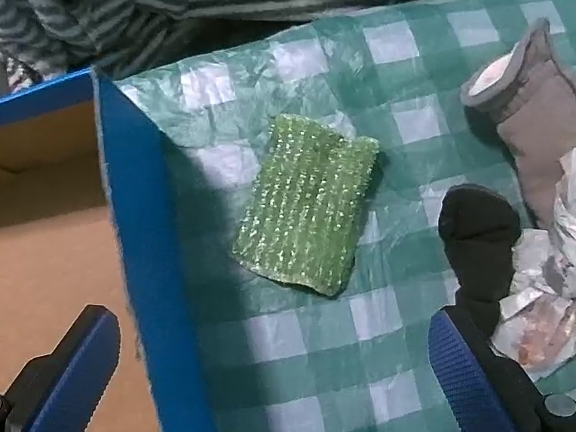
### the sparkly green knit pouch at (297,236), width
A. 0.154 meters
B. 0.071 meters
B

